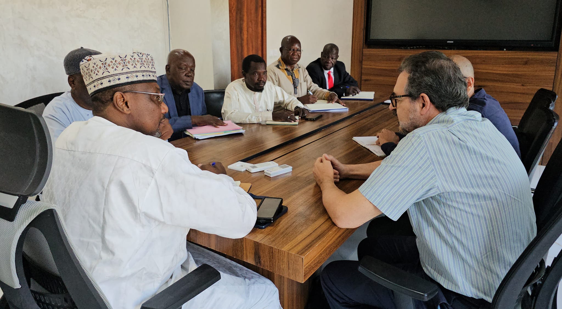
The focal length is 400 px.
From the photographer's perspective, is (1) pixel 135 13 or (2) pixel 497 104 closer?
(2) pixel 497 104

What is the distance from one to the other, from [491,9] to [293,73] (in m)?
2.38

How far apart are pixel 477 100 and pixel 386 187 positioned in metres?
1.34

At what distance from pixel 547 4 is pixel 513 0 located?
1.09ft

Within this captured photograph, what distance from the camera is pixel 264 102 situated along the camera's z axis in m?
3.30

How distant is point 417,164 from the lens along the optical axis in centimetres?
115

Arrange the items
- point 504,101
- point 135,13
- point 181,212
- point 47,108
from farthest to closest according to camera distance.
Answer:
point 504,101, point 135,13, point 47,108, point 181,212

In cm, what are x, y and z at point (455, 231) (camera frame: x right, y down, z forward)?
(52, 23, 118)

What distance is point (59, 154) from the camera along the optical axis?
1.09m

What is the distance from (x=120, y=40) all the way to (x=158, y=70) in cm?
51

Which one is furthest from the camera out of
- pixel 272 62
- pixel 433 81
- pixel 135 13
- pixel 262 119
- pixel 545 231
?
pixel 272 62

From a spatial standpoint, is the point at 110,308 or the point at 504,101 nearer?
the point at 110,308

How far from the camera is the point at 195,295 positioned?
100cm

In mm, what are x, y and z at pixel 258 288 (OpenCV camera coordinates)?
(-75, 434, 1296)

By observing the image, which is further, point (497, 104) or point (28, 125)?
point (497, 104)

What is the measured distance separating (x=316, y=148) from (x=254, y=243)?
113 centimetres

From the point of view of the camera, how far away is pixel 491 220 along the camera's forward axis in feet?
3.79

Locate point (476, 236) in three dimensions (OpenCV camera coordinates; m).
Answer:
(0.57, 0.24, 1.17)

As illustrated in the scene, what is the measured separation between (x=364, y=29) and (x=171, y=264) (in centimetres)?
473

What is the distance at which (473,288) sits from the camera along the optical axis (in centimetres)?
116

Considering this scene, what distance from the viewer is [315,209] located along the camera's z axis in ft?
4.50

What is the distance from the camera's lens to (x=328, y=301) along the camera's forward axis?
143 centimetres

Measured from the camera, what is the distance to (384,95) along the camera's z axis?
423 centimetres
